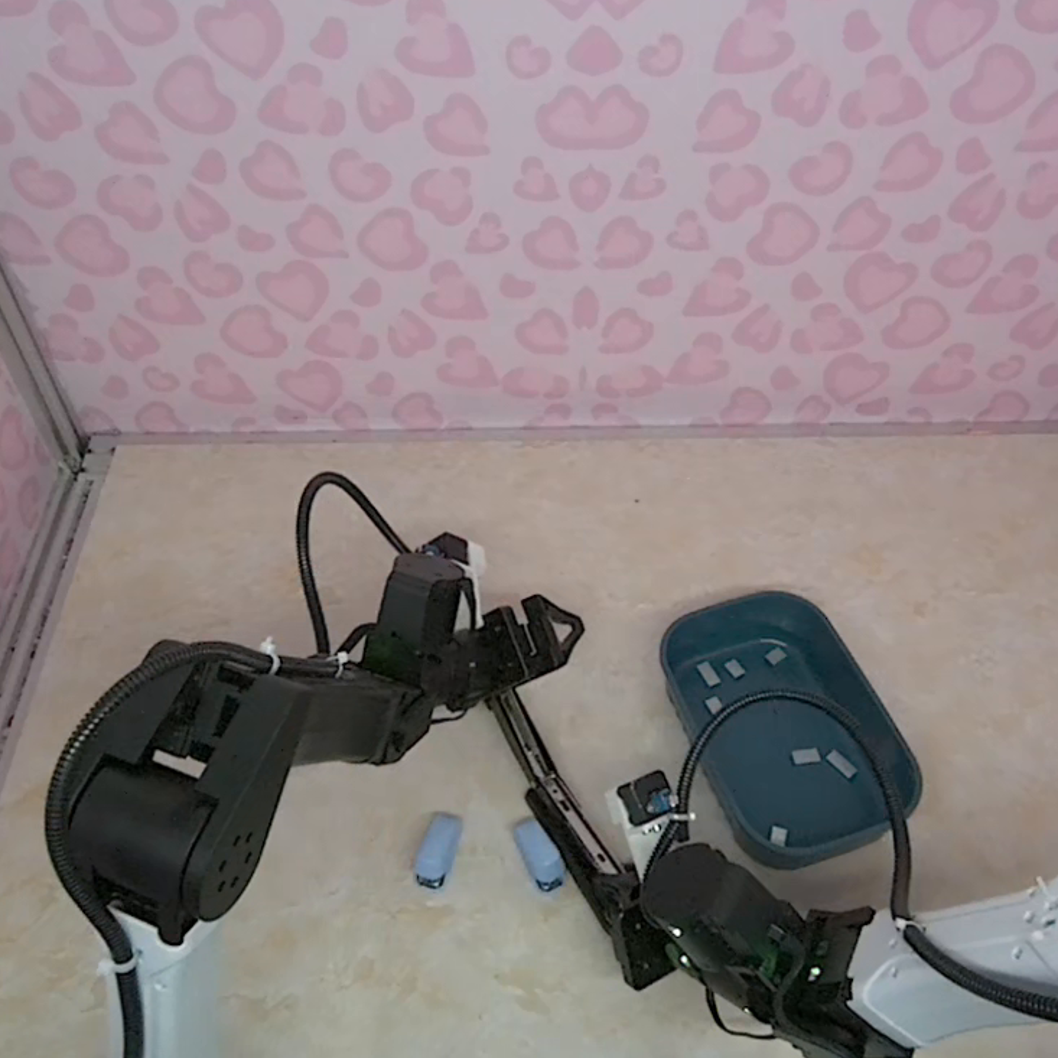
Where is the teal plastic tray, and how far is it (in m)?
(785, 774), 0.960 m
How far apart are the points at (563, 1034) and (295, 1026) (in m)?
0.21
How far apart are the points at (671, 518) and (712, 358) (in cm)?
18.6
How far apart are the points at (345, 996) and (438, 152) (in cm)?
73.8
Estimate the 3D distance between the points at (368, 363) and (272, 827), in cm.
70.3
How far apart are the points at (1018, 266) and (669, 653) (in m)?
0.55
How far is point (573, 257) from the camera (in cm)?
109.3
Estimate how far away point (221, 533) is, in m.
1.16
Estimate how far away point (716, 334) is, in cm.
116.8
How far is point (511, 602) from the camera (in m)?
1.09
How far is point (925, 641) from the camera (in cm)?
105.7
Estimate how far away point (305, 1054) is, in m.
0.82
